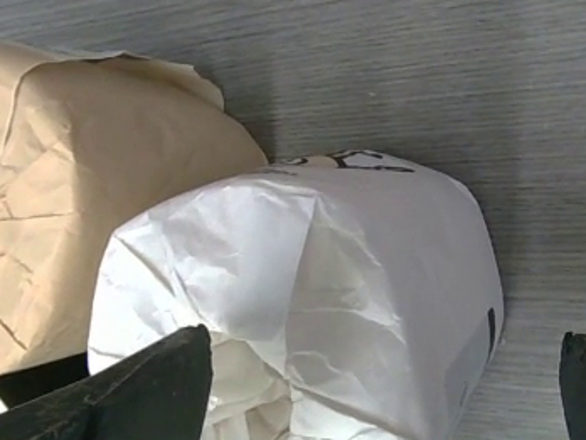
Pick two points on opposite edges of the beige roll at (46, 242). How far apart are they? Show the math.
Actual span ≈ 9.5 cm
Opposite edges: (32, 364), (68, 54)
Span in the image = √((68 - 32)² + (364 - 54)²) = 312 px
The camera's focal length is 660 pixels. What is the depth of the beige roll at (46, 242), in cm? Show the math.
Depth = focal length × actual span / span in the image = 660 × 9.5 / 312 = 20.1 cm
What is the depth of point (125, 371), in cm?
11.3
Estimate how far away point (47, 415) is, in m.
0.093
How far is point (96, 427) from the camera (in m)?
0.093
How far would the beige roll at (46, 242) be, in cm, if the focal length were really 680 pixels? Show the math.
Depth = focal length × actual span / span in the image = 680 × 9.5 / 312 = 20.7 cm
